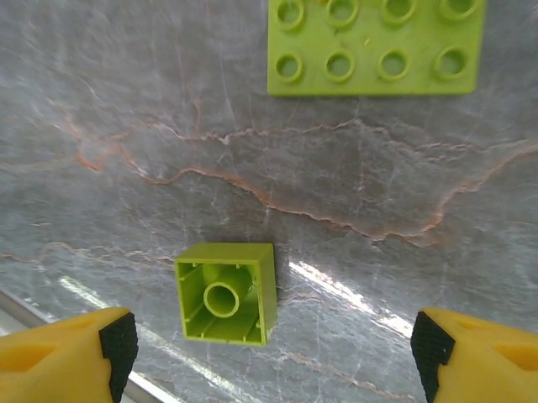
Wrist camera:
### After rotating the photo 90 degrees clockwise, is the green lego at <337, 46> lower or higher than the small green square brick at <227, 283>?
Lower

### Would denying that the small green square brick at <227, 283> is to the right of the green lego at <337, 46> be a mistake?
No

